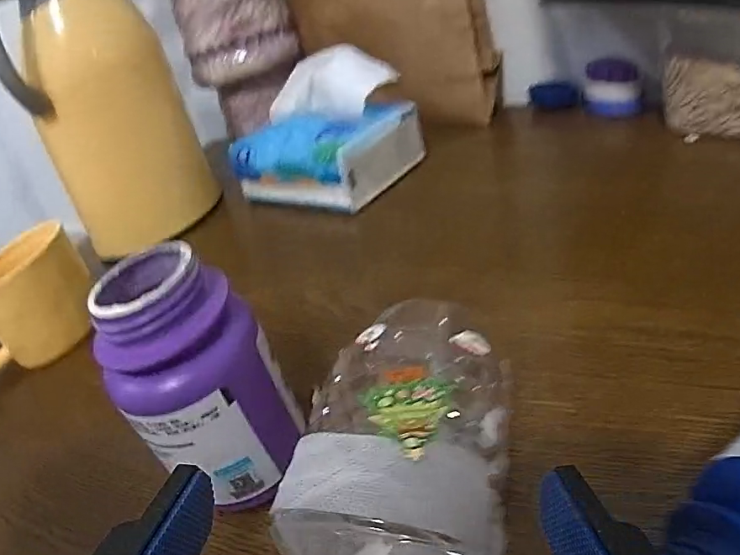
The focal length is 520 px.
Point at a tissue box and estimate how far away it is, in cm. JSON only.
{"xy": [311, 161], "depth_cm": 36.6}
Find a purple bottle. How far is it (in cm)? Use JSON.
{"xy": [181, 350], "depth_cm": 15.6}
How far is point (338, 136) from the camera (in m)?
0.363
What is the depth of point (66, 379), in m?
0.309
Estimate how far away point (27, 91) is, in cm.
30.8
